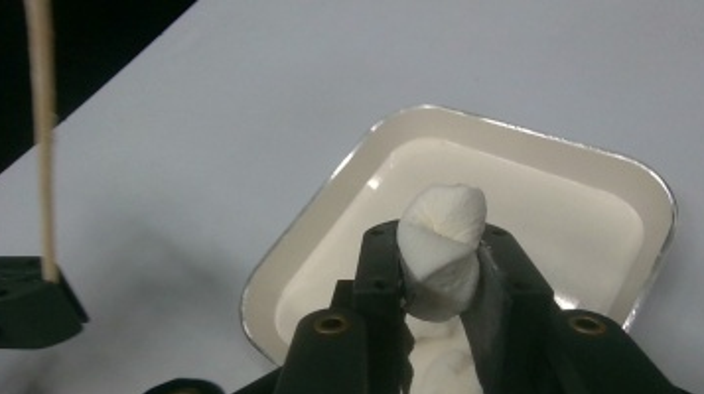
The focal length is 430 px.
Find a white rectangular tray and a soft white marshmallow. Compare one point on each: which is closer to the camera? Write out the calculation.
White rectangular tray: pixel (582, 203), depth ≈ 19.1 cm
Soft white marshmallow: pixel (442, 219), depth ≈ 9.6 cm
Compare the depths: 9.6 < 19.1
Closer: soft white marshmallow
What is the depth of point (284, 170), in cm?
26.6
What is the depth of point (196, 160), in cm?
30.1
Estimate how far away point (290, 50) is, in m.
0.339
